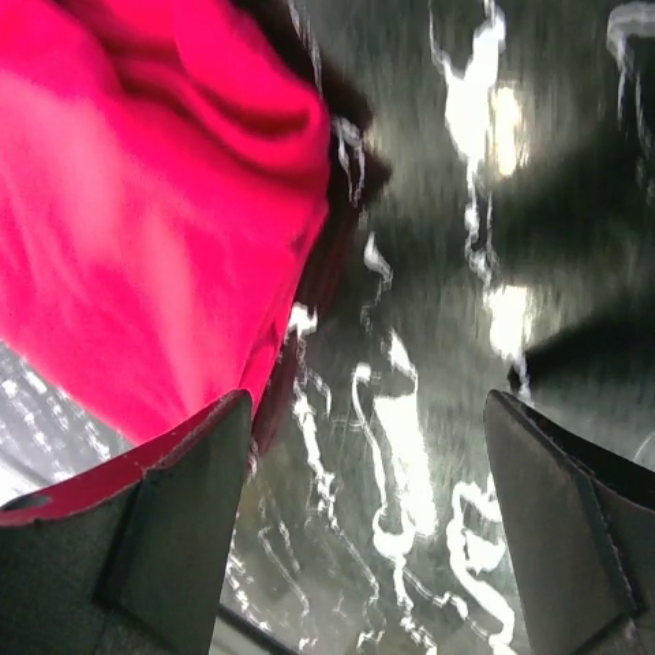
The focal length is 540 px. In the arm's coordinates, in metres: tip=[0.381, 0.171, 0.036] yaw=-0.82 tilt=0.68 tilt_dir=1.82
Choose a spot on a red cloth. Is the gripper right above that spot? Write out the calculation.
Red cloth: at (128, 149)
Spot straight below the gripper: (416, 357)
Offset right in the image ≈ -0.064 m
Offset up in the image ≈ 0.064 m
Image right, in the arm's axes = (cos(yaw), sin(yaw)) = (cos(-0.82), sin(-0.82)) = (0.682, -0.731)
Image up, in the arm's axes = (-sin(yaw), cos(yaw)) = (0.731, 0.682)
Move = offset right × image right + offset up × image up = -0.064 × (0.682, -0.731) + 0.064 × (0.731, 0.682) = (0.003, 0.090) m
New position = tip + move = (0.381, 0.171) + (0.003, 0.090) = (0.384, 0.261) m
Distance to move = √(0.003² + 0.090²) = 0.090 m
Lined up (within 0.02 m)? 0.090 ≥ 0.02, so no
